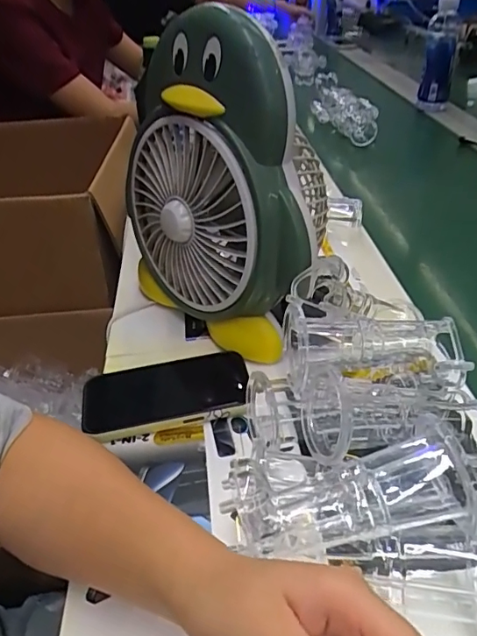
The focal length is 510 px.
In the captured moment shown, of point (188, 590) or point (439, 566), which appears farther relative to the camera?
point (439, 566)

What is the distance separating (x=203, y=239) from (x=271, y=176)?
9.0 centimetres

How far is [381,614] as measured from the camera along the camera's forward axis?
0.20m

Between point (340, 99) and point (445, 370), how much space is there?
0.84m

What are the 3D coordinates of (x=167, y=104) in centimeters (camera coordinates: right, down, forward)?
(-6.2, -18.7, 45.0)

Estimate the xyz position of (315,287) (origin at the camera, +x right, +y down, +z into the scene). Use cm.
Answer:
(6.6, -2.6, 43.8)

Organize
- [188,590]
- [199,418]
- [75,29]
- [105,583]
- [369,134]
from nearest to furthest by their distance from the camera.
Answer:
[188,590] → [105,583] → [199,418] → [369,134] → [75,29]

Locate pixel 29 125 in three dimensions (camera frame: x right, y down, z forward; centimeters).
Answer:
(-46.7, -43.0, 115.1)

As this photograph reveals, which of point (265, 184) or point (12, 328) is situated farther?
point (12, 328)

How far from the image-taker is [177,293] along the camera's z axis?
53.9 cm

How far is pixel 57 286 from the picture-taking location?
80.3cm

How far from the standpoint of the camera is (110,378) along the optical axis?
1.616 feet

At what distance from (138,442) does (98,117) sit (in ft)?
2.83

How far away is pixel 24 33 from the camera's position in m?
1.10

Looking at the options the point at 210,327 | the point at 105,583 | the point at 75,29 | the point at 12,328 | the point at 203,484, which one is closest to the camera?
the point at 105,583

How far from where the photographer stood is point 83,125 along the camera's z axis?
1.09 metres

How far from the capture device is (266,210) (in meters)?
0.42

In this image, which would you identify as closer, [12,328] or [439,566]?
[439,566]

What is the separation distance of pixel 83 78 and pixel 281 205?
2.865 feet

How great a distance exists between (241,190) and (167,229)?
0.330 feet

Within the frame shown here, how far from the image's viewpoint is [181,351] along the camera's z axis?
512 mm

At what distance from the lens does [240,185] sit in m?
0.41

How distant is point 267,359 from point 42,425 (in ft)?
0.68
